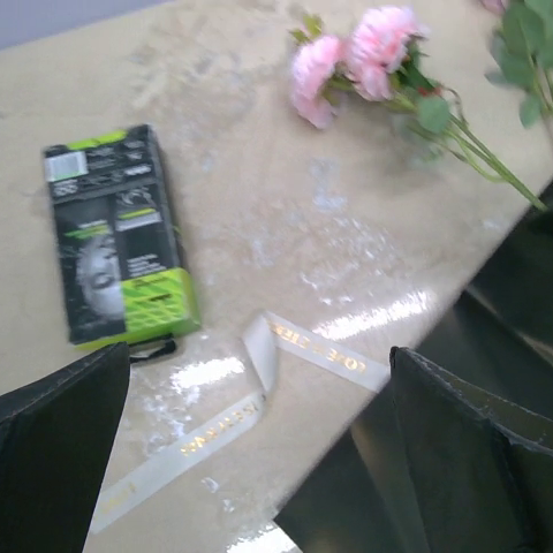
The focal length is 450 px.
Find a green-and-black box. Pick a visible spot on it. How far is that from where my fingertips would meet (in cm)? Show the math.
Where the fingertips would meet: pixel (257, 354), depth ≈ 14.8 cm
Green-and-black box: pixel (128, 287), depth ≈ 36.1 cm
Ahead = object depth − fingertip depth = 36.1 − 14.8 = 21.3 cm
Right of the fingertips ≈ -11.6 cm
Down from the fingertips ≈ -1.9 cm
Total distance = √(ahead² + right² + down²) = √(21.3² + (-11.6)² + (-1.9)²) = 24.3 cm
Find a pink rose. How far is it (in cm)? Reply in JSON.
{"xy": [317, 58], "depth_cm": 41.3}
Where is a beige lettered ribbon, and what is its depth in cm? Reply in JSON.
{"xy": [269, 334], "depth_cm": 38.6}
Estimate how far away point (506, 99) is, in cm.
45.5
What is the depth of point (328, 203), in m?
0.433
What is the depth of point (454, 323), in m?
0.400
